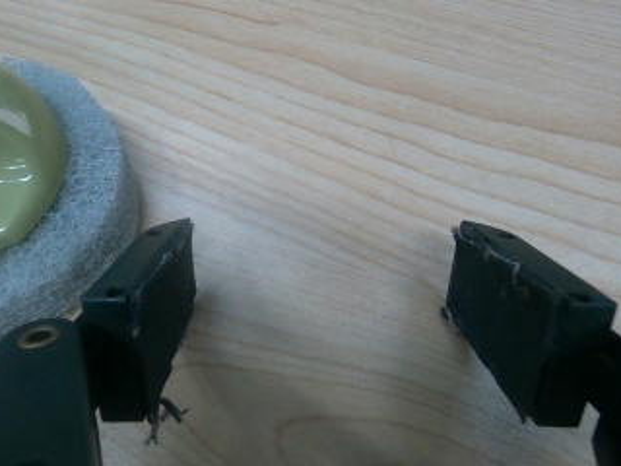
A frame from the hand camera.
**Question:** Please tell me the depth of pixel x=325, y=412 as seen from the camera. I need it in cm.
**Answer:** 9.5 centimetres

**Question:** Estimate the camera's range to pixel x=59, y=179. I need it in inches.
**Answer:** 3.8 inches

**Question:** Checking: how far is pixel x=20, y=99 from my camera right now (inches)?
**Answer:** 3.7 inches

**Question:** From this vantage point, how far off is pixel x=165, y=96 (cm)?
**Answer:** 14.0 centimetres

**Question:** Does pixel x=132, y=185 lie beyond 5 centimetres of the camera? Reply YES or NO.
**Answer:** YES

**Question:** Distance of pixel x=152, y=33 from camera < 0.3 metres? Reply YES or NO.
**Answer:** YES

